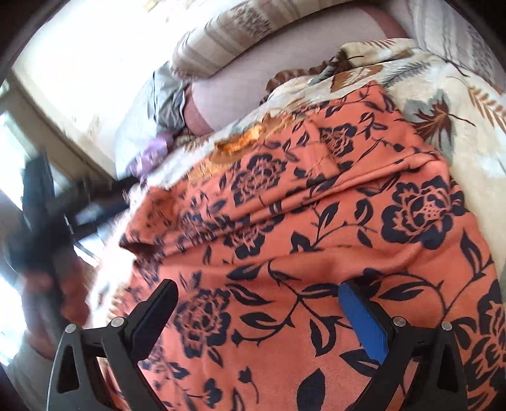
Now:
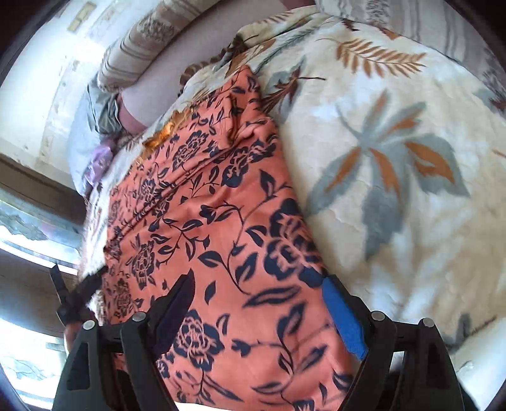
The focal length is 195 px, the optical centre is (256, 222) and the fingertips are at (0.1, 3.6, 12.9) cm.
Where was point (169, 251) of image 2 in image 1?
[270, 326]
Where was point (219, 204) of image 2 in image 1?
[395, 272]
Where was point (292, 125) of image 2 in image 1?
[462, 172]
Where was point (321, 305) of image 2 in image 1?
out of view
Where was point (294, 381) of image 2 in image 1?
out of view
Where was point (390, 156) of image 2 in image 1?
out of view
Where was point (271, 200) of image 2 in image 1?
[479, 280]
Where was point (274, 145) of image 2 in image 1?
[461, 195]
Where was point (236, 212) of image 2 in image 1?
[431, 291]
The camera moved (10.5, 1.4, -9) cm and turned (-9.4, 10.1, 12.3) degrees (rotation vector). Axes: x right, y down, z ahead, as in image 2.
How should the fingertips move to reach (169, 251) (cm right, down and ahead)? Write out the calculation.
Match in image 1: (270, 326)
Lens distortion: too large to triangulate
Depth by eye ≈ 21.9 cm
Right of the camera ≈ -10.5 cm
Down from the camera ≈ 3.5 cm
Offset = (right, down, depth) - fingertips = (-10.5, 3.5, 21.9) - (0.1, 3.6, 12.9) = (-10.6, -0.1, 9.0) cm
Is that point where the fingertips would close? no
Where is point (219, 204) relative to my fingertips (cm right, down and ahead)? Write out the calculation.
Match in image 1: (395, 272)
Lens distortion: too large to triangulate
Depth by eye ≈ 19.6 cm
Right of the camera = (x - centre x) × depth / focal length = (219 - 256) × 19.6 / 195 = -3.7 cm
Down from the camera = (y - centre y) × depth / focal length = (204 - 222) × 19.6 / 195 = -1.8 cm
Offset = (right, down, depth) - fingertips = (-3.7, -1.8, 19.6) - (0.1, 3.6, 12.9) = (-3.8, -5.4, 6.7) cm
Is that point where the fingertips would close? no
